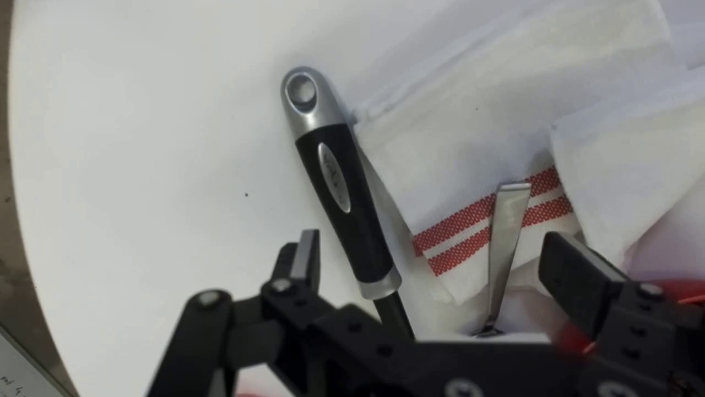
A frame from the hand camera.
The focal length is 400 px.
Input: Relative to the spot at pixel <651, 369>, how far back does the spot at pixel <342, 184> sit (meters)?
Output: Approximately 0.126m.
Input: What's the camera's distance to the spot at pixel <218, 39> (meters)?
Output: 0.207m, roughly.
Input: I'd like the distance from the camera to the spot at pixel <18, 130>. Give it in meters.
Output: About 0.229m from the camera.
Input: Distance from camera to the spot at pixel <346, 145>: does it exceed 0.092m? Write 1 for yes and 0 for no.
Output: 1
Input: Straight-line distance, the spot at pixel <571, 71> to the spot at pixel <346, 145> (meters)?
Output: Just about 0.108m.
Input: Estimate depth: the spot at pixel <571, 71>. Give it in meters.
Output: Roughly 0.179m from the viewpoint.
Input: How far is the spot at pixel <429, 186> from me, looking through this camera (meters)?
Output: Somewhere near 0.205m.
